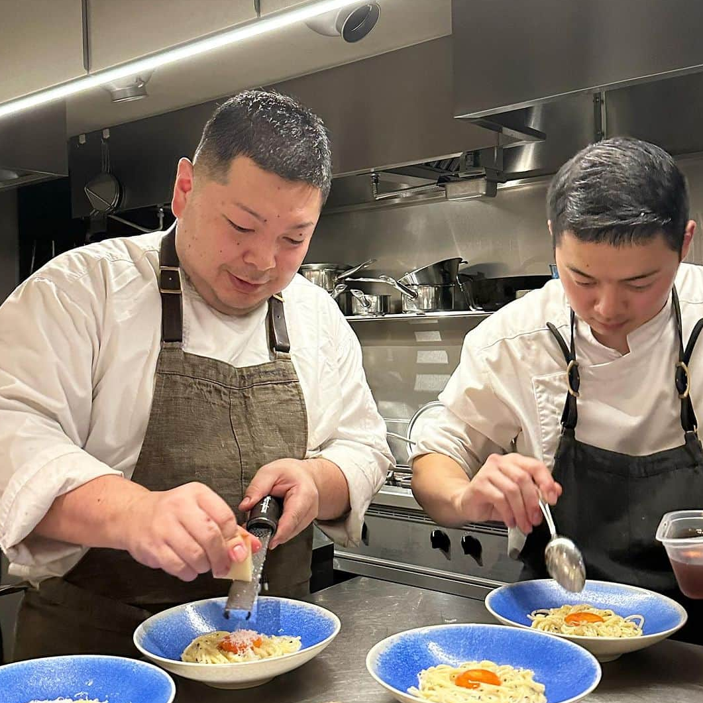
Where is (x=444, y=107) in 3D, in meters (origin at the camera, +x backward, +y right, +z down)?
(-3.64, 0.42, -1.08)

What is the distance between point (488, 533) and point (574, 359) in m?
1.52

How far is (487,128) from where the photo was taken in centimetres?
277

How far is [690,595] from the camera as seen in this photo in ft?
4.61

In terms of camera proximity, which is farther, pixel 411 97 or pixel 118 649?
pixel 411 97

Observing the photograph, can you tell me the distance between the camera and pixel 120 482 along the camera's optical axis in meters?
1.30

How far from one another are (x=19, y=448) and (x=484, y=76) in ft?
6.20

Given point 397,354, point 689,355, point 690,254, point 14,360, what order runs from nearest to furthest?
1. point 14,360
2. point 689,355
3. point 690,254
4. point 397,354

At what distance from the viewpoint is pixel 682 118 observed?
327 cm

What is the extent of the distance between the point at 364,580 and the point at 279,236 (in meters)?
0.79

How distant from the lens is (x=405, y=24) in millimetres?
3627

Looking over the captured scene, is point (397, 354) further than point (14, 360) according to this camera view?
Yes

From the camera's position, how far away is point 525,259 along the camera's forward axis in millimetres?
3880

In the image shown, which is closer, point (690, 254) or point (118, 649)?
point (118, 649)

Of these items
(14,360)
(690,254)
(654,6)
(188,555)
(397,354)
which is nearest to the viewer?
(188,555)

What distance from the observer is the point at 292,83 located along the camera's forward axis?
4348mm

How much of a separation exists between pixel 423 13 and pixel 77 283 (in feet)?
8.08

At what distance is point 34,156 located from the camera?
141 inches

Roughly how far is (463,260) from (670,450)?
2.36 metres

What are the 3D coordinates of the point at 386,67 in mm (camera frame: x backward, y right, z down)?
(-3912, 168, -1356)

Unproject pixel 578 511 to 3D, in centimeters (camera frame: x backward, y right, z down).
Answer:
(-177, 49, 35)

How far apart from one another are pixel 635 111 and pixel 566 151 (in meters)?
0.31

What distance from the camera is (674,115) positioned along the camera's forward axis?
3.28 m
